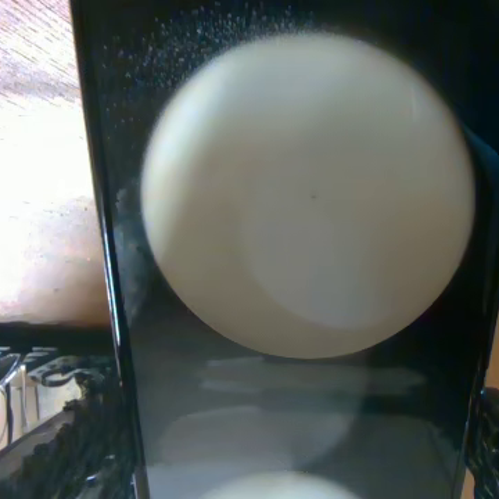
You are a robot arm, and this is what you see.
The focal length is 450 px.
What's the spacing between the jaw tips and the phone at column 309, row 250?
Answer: Roughly 3.7 cm
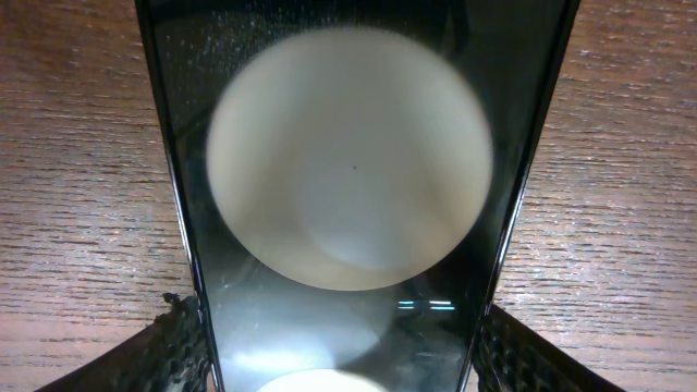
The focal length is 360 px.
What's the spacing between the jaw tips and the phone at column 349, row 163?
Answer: Roughly 4.7 cm
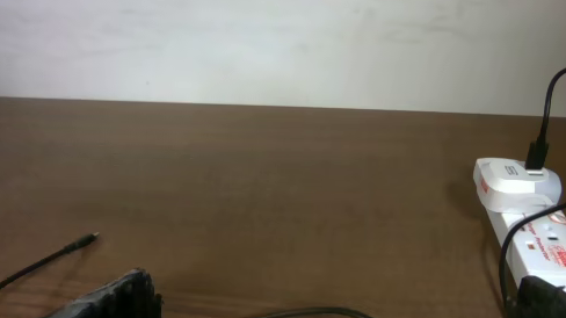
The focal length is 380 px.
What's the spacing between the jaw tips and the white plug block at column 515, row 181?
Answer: Roughly 29.7 cm
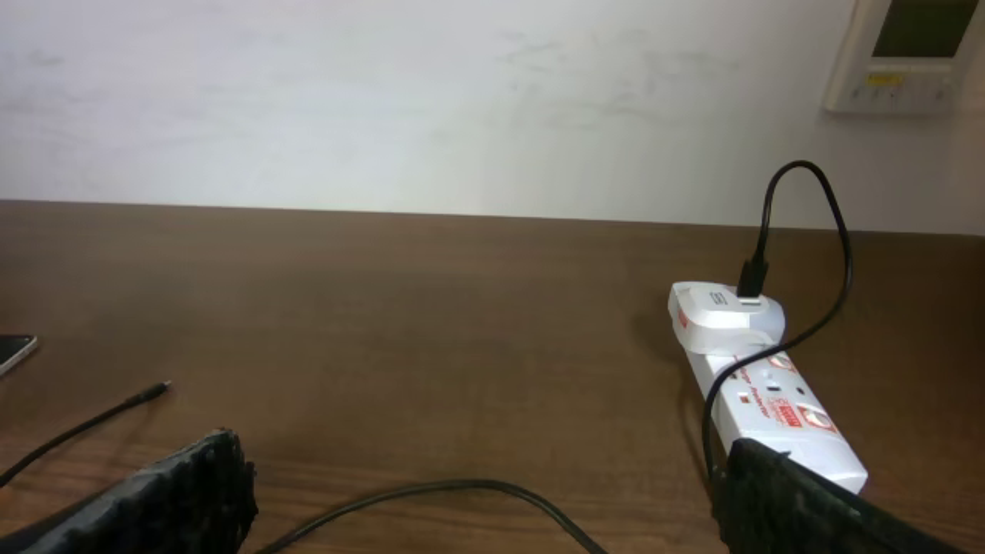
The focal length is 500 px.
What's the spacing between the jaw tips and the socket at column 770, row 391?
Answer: Roughly 29.1 cm
